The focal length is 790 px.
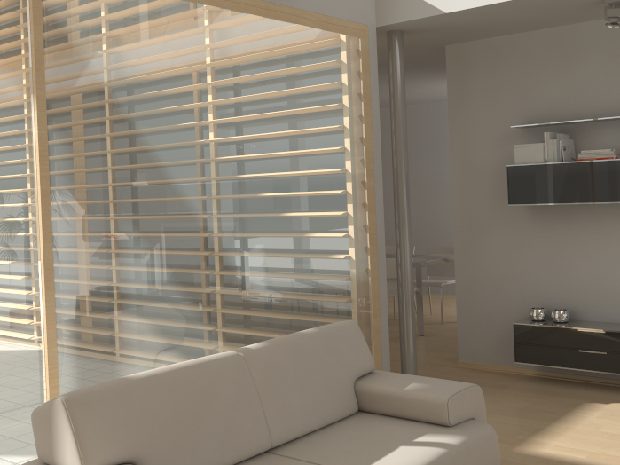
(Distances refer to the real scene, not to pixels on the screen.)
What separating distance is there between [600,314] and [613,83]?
1710 mm

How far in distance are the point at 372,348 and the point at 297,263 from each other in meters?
1.04

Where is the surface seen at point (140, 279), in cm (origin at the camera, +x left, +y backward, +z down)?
(86, -403, 24)

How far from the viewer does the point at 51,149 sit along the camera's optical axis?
3.63 metres

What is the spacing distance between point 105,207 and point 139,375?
3.60ft

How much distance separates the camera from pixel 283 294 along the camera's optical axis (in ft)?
16.0

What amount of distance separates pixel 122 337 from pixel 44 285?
523 millimetres

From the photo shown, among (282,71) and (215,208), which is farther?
(282,71)

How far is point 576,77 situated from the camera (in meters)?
5.87

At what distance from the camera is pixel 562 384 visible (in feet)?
19.5

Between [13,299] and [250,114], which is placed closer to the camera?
[13,299]

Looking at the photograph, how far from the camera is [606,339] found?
558 centimetres

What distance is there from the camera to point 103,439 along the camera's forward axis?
2.82 metres

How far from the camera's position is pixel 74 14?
372cm

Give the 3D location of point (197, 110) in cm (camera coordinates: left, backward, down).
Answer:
(62, -433, -68)

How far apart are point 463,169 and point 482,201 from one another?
0.32 meters

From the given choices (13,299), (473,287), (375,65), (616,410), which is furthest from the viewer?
(473,287)

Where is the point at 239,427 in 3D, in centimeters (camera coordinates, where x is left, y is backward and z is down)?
(29, -328, 80)

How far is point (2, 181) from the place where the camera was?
347 centimetres

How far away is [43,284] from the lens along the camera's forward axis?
3.61 meters

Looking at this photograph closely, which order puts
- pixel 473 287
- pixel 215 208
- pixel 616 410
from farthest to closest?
pixel 473 287, pixel 616 410, pixel 215 208

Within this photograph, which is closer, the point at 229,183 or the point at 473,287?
the point at 229,183

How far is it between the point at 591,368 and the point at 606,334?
0.28m
